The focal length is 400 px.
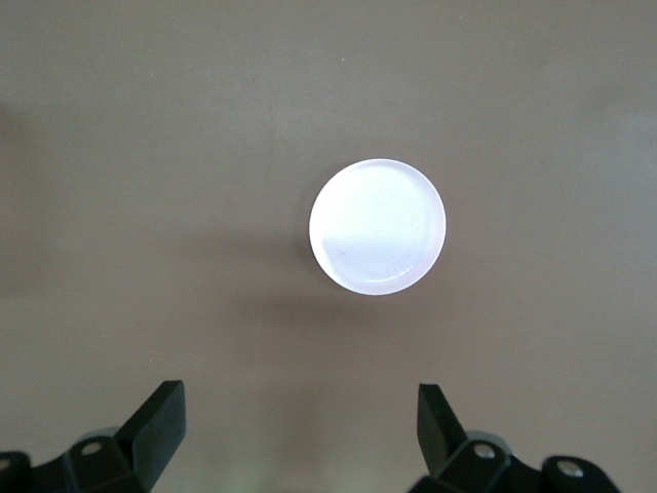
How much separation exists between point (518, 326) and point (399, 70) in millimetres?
408

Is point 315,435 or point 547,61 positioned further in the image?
point 315,435

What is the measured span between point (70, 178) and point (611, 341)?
2.682 ft

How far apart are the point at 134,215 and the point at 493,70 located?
0.51 m

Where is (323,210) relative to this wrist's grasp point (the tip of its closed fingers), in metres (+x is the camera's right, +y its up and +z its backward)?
(0.001, 0.111, -0.373)

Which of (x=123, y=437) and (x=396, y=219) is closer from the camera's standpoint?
(x=123, y=437)

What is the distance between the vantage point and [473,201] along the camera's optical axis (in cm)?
55.4

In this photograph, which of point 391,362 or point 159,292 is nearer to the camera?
point 159,292

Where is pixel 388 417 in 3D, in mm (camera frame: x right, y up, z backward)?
(89, -263, -615)

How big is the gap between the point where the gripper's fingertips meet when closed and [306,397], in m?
0.47

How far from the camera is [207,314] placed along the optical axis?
22.16 inches

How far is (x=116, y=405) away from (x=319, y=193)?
1.422 feet

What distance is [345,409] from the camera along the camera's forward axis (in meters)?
0.61

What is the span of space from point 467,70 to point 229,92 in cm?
31.0

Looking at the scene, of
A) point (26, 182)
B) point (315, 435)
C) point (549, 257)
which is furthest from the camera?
point (315, 435)

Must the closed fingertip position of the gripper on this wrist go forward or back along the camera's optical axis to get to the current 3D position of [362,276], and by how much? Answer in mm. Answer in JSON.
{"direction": "forward", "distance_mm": 398}

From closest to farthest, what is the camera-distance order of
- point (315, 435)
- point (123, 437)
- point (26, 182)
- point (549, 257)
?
point (123, 437), point (26, 182), point (549, 257), point (315, 435)

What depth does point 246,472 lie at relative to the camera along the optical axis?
24.41 inches

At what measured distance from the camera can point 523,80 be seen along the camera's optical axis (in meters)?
0.52

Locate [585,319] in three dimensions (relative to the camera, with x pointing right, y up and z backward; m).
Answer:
(0.389, -0.110, -0.602)

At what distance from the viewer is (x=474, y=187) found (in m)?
0.55

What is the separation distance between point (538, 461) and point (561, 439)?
0.174ft

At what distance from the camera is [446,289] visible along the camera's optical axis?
1.895ft

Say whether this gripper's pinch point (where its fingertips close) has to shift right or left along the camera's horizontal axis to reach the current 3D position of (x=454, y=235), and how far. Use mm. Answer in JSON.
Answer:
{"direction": "right", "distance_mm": 185}

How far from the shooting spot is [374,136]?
526mm

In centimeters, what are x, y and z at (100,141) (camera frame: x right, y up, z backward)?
(-29.7, 13.7, -50.6)

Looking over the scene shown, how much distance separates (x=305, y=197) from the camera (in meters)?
0.54
